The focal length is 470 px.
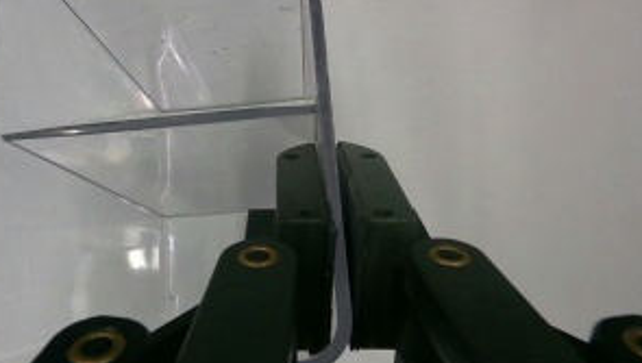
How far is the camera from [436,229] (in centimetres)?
22.6

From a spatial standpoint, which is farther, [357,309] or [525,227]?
[525,227]

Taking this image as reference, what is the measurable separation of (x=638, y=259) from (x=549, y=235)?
0.039 m

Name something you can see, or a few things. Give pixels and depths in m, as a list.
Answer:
- wall [323, 161]: 0.100 m

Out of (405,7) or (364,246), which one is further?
(405,7)

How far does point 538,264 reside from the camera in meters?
0.220

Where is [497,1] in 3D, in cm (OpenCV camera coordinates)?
(9.3, -9.5, 26.0)

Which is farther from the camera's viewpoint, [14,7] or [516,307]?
[14,7]

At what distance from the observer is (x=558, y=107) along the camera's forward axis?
0.792ft

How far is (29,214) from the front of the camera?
117 millimetres

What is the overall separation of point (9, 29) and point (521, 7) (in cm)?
23.7

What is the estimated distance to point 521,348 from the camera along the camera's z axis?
0.190ft

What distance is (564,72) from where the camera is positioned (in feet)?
0.809

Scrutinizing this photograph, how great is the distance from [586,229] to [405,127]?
0.096 meters

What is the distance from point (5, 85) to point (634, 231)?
25.1 centimetres

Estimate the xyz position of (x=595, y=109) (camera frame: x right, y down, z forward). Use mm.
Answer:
(133, -35, 240)

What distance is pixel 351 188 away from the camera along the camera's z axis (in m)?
0.094

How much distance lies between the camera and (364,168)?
0.100m
